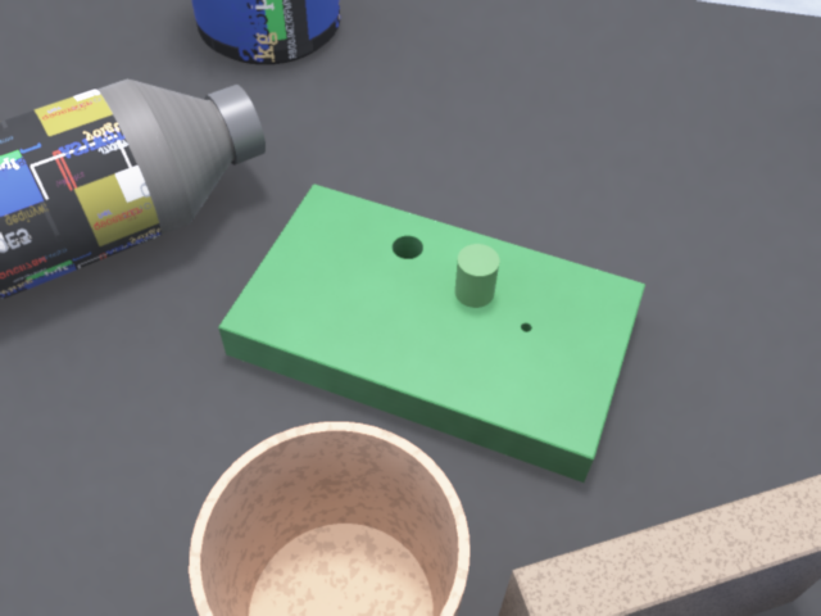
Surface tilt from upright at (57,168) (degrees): 54
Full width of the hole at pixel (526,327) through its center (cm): 0.4
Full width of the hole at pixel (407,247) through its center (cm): 1.2
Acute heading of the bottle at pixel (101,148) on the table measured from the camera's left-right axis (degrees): 32
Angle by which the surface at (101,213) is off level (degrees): 74
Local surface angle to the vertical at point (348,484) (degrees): 5
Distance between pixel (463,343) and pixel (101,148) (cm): 14.7
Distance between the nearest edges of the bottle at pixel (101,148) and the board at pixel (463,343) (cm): 2.5
